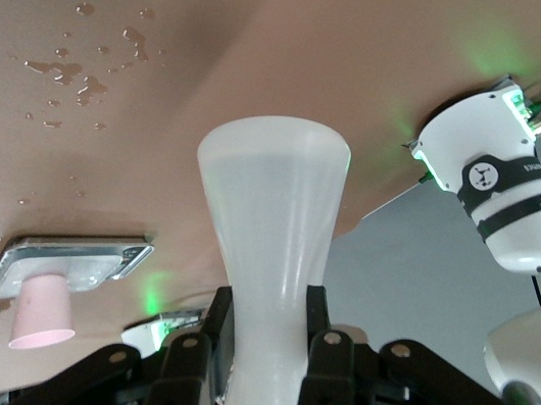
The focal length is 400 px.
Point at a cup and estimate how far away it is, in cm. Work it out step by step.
Position in the image: (43, 311)
Endpoints: (33, 277), (43, 345)
Apparent size = sqrt((43 - 33)^2 + (345 - 277)^2) = 69 px
Actual size: about 9.6 cm
Depth = focal length * actual size / apparent size = 400 * 9.6 / 69 = 55.7 cm
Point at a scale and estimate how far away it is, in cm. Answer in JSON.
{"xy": [91, 257], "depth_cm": 57.1}
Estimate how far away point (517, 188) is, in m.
0.508
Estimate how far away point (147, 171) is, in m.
0.496
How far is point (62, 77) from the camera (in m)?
0.335
